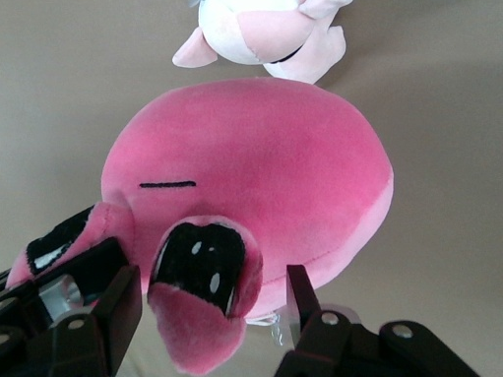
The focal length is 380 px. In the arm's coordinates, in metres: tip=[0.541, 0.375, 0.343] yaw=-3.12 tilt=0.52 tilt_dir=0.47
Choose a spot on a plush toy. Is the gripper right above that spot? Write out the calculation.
Plush toy: at (262, 15)
Spot straight below the gripper: (212, 281)
Offset right in the picture ≈ -0.056 m (measured parallel to the ground, though from here the point appears right of the landing spot)
Offset up in the picture ≈ 0.105 m
Picture right, in the arm's axes = (cos(yaw), sin(yaw)) = (cos(-3.12), sin(-3.12)) = (-1.000, -0.022)
Picture up, in the arm's axes = (-sin(yaw), cos(yaw)) = (0.022, -1.000)
Move = offset right × picture right + offset up × picture up = -0.056 × (-1.000, -0.022) + 0.105 × (0.022, -1.000) = (0.058, -0.104) m
Target = tip + move = (0.541, 0.375) + (0.058, -0.104) = (0.599, 0.271) m
Distance to move = √(0.058² + (-0.104)²) = 0.119 m
Lined up (within 0.02 m)? 0.119 ≥ 0.02, so no
